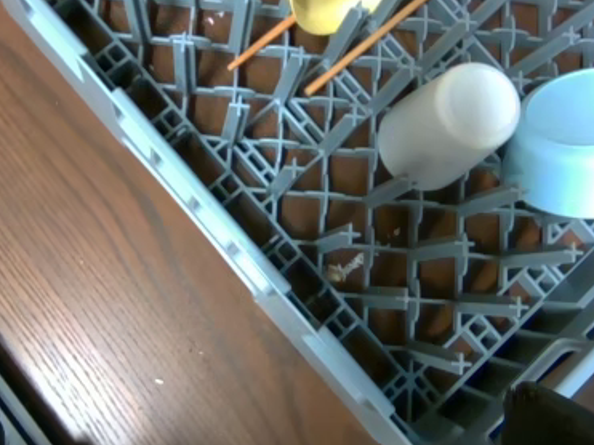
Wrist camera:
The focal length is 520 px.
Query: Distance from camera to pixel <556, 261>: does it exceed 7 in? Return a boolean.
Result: True
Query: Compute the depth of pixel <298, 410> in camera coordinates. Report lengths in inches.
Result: 16 in from the camera.
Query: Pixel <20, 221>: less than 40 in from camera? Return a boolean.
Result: True
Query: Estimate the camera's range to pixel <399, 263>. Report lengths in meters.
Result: Roughly 0.42 m.
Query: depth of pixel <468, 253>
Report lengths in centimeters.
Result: Pixel <468, 253> sits about 42 cm away.
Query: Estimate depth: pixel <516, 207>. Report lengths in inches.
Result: The depth is 18 in.
